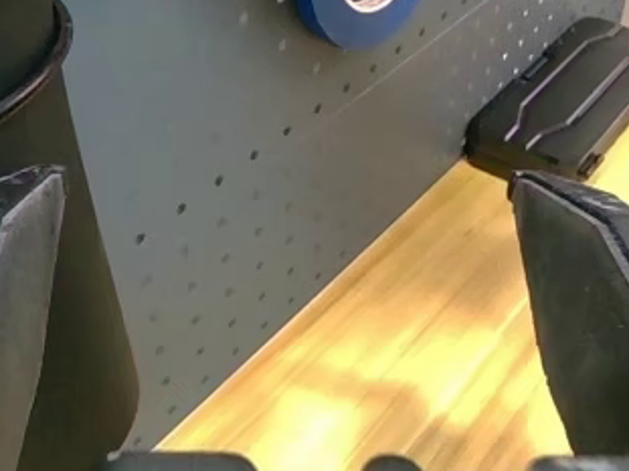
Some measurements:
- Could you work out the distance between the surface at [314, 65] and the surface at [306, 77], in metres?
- ~0.007 metres
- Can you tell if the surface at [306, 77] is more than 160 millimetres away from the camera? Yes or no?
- Yes
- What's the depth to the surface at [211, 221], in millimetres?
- ~374 millimetres
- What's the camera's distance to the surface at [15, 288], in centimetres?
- ~9.9 centimetres
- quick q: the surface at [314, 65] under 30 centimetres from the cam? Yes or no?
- No
